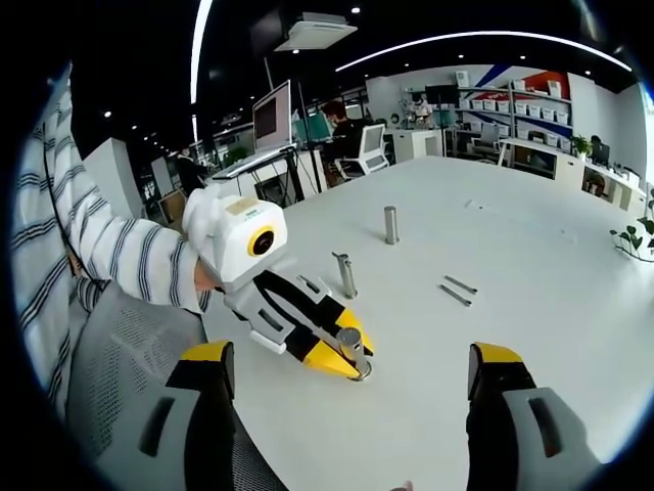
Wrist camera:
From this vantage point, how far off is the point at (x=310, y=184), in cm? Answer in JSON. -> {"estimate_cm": 211.9}
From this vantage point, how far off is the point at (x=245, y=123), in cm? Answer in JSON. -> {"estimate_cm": 432.5}
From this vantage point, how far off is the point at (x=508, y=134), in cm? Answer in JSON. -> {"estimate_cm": 320.6}
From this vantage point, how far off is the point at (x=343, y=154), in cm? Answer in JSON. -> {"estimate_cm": 216.2}
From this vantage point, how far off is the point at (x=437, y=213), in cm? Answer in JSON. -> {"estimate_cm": 44.3}
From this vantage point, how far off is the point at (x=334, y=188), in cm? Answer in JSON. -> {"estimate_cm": 72.5}
